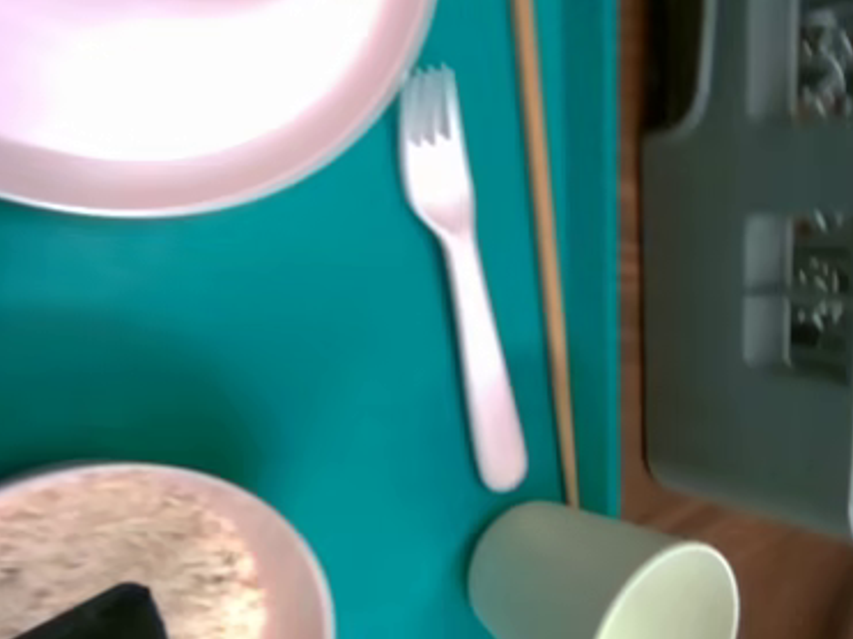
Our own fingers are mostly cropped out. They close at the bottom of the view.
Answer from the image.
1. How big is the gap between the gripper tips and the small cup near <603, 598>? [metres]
0.152
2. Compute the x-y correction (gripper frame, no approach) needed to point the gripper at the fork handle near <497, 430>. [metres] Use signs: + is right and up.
[-0.007, -0.081]
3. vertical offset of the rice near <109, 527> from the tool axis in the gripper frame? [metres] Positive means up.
-0.063
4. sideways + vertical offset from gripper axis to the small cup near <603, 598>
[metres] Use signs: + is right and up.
[0.028, -0.101]
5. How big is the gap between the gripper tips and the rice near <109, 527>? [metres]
0.163
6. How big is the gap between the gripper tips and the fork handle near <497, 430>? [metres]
0.197
